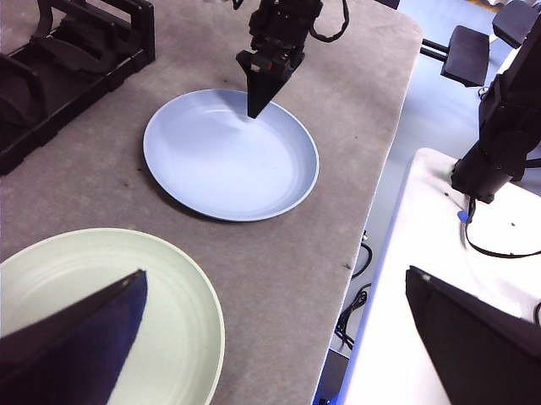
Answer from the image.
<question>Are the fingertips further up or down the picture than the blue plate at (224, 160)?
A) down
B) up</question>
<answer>A) down</answer>
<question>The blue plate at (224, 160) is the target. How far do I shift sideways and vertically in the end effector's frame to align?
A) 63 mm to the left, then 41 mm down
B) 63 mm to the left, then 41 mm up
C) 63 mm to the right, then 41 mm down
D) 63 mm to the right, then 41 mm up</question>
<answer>A) 63 mm to the left, then 41 mm down</answer>
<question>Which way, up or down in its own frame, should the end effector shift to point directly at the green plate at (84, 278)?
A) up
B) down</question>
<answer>B) down</answer>
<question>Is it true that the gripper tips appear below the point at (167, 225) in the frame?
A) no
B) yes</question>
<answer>B) yes</answer>
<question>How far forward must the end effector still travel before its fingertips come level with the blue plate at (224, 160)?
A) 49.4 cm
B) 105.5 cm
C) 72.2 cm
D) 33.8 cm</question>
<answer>D) 33.8 cm</answer>
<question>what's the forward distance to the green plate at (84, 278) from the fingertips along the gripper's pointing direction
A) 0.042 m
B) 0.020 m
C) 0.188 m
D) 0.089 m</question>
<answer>C) 0.188 m</answer>
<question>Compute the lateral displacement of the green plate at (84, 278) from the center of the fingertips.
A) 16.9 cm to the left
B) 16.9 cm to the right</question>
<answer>A) 16.9 cm to the left</answer>
